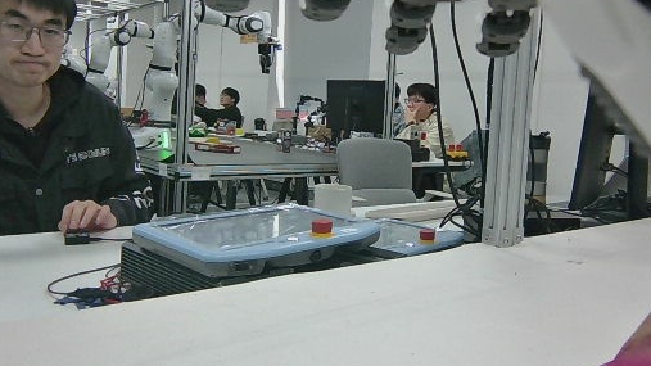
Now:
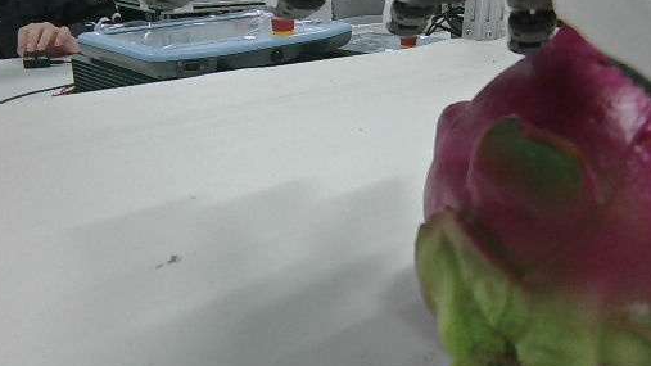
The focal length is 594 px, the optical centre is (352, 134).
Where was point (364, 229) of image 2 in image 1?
out of view
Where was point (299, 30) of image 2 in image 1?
[336, 231]
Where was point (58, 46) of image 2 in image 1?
[98, 224]
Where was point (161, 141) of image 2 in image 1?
[239, 361]
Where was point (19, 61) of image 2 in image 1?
[60, 235]
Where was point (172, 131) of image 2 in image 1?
[246, 349]
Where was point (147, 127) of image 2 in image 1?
[223, 343]
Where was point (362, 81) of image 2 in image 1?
[402, 293]
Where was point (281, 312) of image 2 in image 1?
out of view
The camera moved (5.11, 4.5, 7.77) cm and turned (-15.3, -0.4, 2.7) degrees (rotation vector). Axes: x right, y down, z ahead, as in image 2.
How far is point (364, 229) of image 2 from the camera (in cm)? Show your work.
Same point in image 1: out of view, so can't triangulate
Depth by eye ~ 27.5 cm
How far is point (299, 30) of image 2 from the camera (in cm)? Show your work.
Same point in image 1: (336, 231)
Lens distortion: small
Corrected for the turn = (336, 231) rotated by (15.3, 0.4, -2.7) degrees = (341, 72)
Parallax in x = 341 - 299 = 42 px
Pixels from centre = 341 - 352 = -11 px
Depth = (focal length * move right - pixels from centre * move ahead) / parallax = (594 * 5.11 - (-11) * 7.77) / 42 = (3035.34 - (-85.47)) / 42 = 3120.81 / 42 = 74.3 cm
